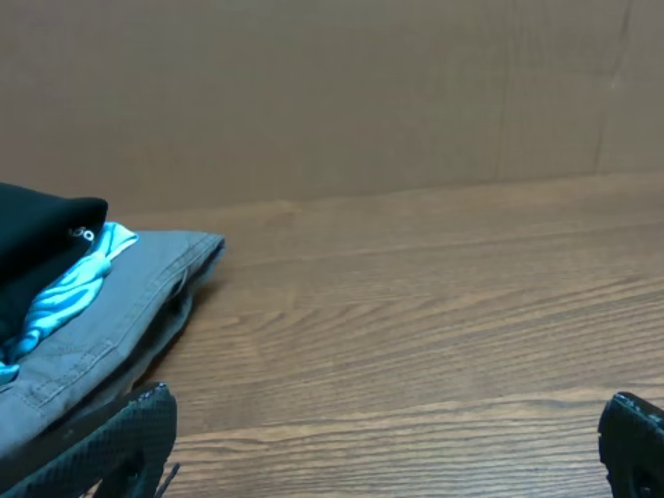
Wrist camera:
How far should the hand move laterally to line up with the grey garment at pixel 80,368?
About 18.2 centimeters to the left, I think.
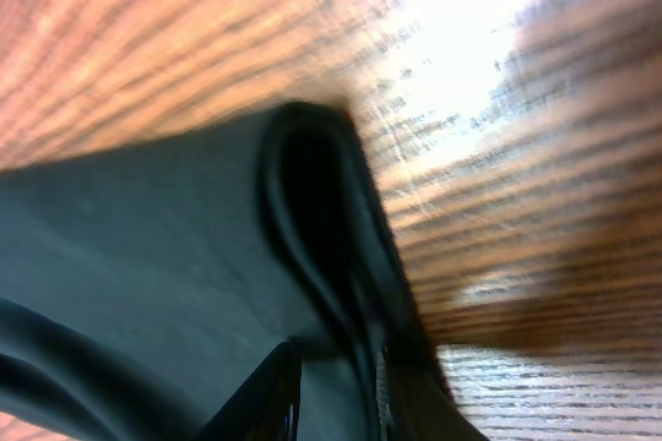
How far should the hand move laterally to line up with the black garment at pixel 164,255?
About 5.5 centimeters to the left, I think.
